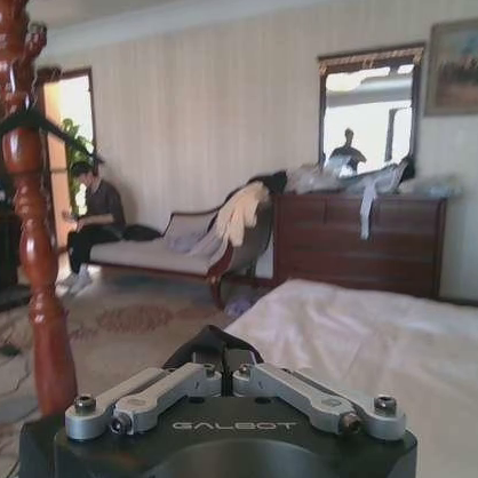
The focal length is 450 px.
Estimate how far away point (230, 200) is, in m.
3.35
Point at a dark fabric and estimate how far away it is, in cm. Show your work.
Pixel: (92, 234)
Edges: (69, 256), (107, 226)
Size in the image = sqrt((107 - 69)^2 + (256 - 226)^2) = 48 px
Physical size: about 44.1 cm
Depth = focal length * physical size / size in the image = 450 * 44.1 / 48 = 413.4 cm
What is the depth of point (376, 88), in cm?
329.2
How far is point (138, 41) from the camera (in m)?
4.30
